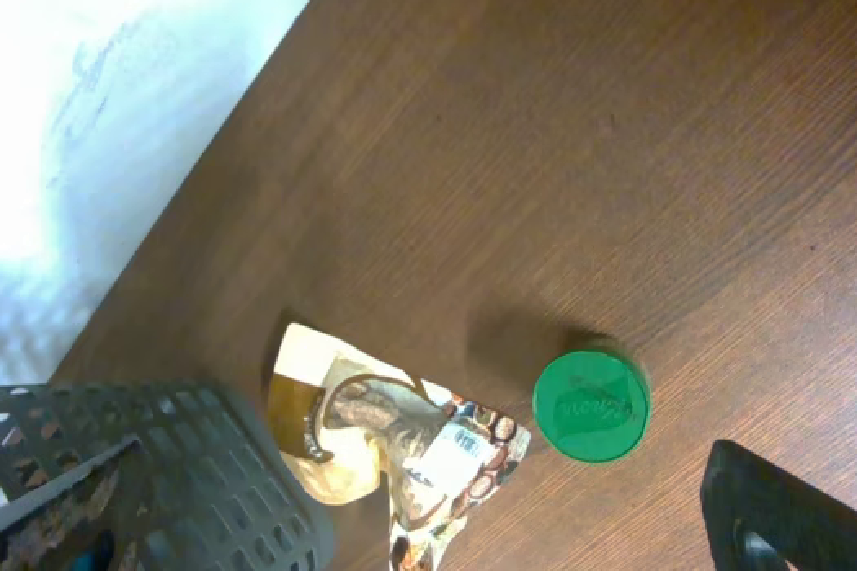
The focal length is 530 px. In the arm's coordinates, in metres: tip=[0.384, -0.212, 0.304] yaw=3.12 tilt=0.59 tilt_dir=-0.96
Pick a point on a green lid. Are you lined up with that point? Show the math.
Green lid: at (591, 398)
Where the gripper would land: (581, 348)
Offset right in the picture ≈ 0.006 m
Offset up in the picture ≈ -0.028 m
Picture right, in the arm's axes = (cos(yaw), sin(yaw)) = (cos(3.12), sin(3.12)) = (-1.000, 0.022)
Picture up, in the arm's axes = (-sin(yaw), cos(yaw)) = (-0.022, -1.000)
Move = offset right × picture right + offset up × picture up = 0.006 × (-1.000, 0.022) + (-0.028) × (-0.022, -1.000) = (-0.005, 0.028) m
Goal = tip + move = (0.384, -0.212) + (-0.005, 0.028) = (0.379, -0.184) m
Distance to move = √((-0.005)² + 0.028²) = 0.028 m
Lined up (within 0.02 m)? 0.028 ≥ 0.02, so no
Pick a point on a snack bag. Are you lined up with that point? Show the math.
Snack bag: at (363, 421)
Where the gripper would land: (581, 348)
Offset right in the picture ≈ -0.174 m
Offset up in the picture ≈ -0.069 m
Picture right, in the arm's axes = (cos(yaw), sin(yaw)) = (cos(3.12), sin(3.12)) = (-1.000, 0.022)
Picture up, in the arm's axes = (-sin(yaw), cos(yaw)) = (-0.022, -1.000)
Move = offset right × picture right + offset up × picture up = -0.174 × (-1.000, 0.022) + (-0.069) × (-0.022, -1.000) = (0.176, 0.065) m
Goal = tip + move = (0.384, -0.212) + (0.176, 0.065) = (0.560, -0.147) m
Distance to move = √(0.176² + 0.065²) = 0.188 m
Lined up (within 0.02 m)? 0.188 ≥ 0.02, so no
